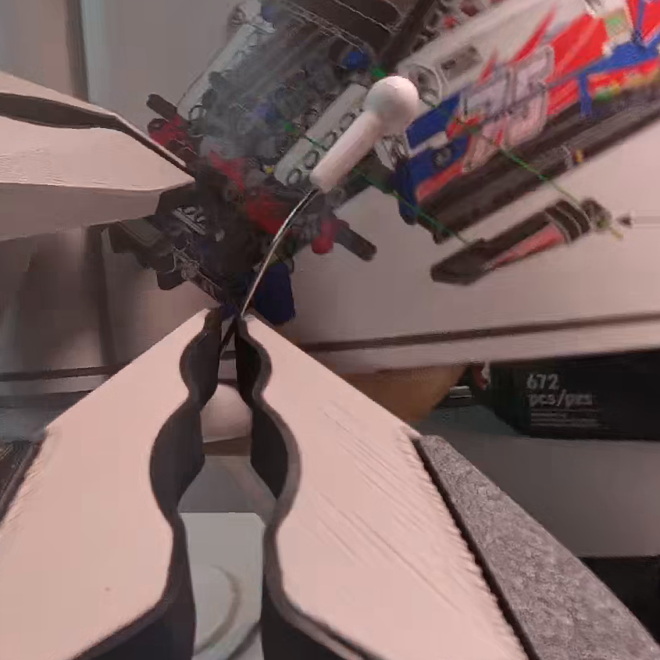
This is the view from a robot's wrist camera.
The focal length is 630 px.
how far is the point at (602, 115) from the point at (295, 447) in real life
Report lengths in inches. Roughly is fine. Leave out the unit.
4

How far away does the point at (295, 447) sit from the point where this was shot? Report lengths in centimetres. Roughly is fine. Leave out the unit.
9

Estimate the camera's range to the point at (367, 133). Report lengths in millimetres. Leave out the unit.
141

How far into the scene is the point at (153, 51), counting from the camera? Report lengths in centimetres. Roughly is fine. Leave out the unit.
16

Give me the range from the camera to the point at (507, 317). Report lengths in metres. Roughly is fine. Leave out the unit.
0.15

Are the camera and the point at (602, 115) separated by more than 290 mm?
No

